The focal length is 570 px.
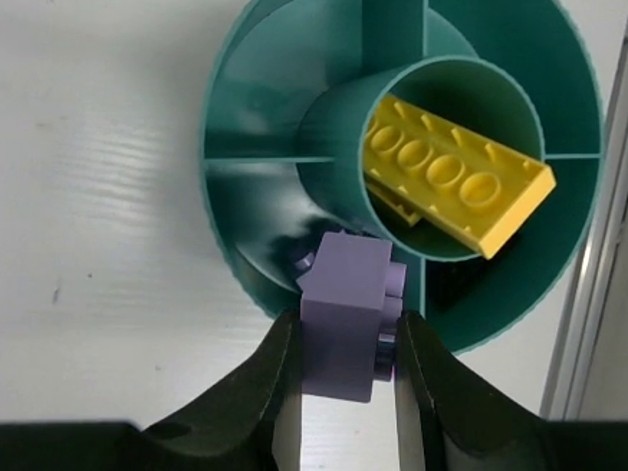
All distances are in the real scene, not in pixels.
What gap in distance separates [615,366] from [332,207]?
0.258 m

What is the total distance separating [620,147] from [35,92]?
322 millimetres

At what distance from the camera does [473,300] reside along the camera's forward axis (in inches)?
9.17

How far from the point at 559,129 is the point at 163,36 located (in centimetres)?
17.4

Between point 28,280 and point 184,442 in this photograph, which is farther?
point 28,280

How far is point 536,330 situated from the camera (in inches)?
12.67

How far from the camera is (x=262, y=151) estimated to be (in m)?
0.247

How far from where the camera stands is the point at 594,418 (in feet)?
1.185

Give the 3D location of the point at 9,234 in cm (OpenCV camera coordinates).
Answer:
(-13.1, 0.0, 25.3)

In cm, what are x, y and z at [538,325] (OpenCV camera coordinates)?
(13.2, 5.3, 32.2)

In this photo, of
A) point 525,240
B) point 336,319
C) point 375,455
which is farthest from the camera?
point 375,455

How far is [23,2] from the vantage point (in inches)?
9.44

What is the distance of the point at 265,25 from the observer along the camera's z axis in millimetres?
235

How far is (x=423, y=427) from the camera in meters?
0.081

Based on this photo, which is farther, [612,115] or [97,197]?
[612,115]

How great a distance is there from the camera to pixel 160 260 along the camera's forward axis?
10.61 inches

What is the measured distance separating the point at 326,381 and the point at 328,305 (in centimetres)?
2.1

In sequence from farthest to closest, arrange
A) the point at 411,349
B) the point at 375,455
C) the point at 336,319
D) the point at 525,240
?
the point at 375,455 > the point at 525,240 > the point at 336,319 > the point at 411,349

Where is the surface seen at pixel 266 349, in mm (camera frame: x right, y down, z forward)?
(-9, 22, 112)

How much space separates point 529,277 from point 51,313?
0.209 meters

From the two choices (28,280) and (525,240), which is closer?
(525,240)

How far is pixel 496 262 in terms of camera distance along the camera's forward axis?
9.51 inches

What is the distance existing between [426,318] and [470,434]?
172 millimetres
